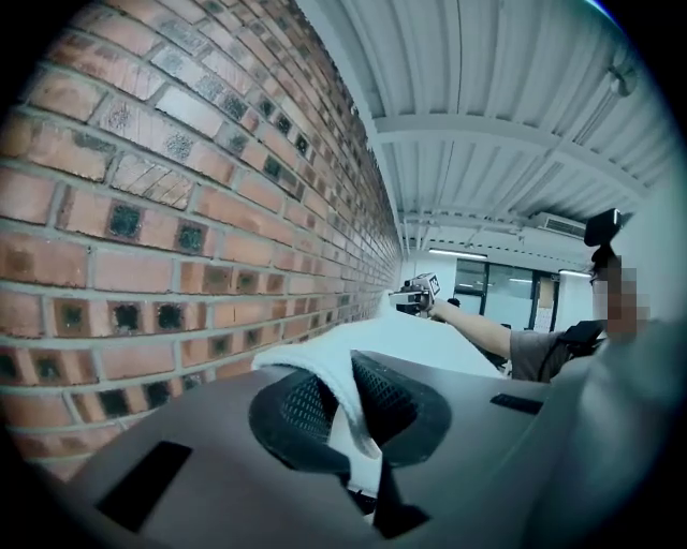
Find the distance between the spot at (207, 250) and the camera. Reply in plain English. 21.3 cm.
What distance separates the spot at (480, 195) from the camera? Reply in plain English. I'd estimate 161.7 cm.
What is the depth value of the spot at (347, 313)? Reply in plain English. Approximately 81.0 cm.
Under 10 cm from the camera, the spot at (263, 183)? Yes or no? no
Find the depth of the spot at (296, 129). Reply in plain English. I'd say 32.4 cm.
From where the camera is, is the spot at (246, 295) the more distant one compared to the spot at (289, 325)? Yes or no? no
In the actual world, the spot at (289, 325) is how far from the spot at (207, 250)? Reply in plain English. About 28.0 cm.
